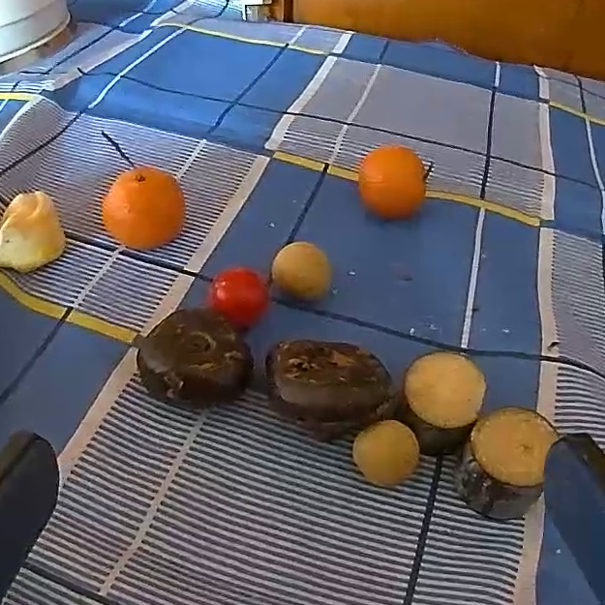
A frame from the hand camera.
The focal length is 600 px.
Should a rope on the orange at (142, 206) be pulled rightwards to centre it in the frame? Yes.
Pushing the orange at (142, 206) from its right side in the image, would it travel toward the middle or the edge of the photo? The edge.
